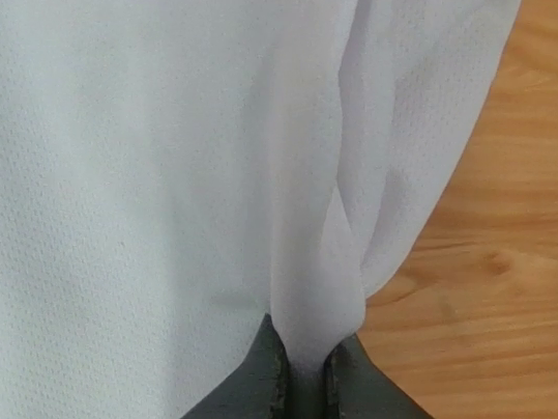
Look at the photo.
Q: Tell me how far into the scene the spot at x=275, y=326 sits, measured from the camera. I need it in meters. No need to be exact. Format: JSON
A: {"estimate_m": 0.13}
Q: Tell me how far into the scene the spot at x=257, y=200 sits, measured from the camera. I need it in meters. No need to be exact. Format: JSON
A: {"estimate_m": 0.18}
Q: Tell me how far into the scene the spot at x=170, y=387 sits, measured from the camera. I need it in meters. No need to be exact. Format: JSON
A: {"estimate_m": 0.18}
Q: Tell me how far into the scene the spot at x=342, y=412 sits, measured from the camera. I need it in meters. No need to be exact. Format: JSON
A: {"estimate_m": 0.09}
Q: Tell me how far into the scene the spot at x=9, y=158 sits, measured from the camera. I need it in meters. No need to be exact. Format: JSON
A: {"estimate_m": 0.17}
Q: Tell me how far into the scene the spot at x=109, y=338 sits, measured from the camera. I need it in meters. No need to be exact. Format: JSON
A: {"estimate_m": 0.18}
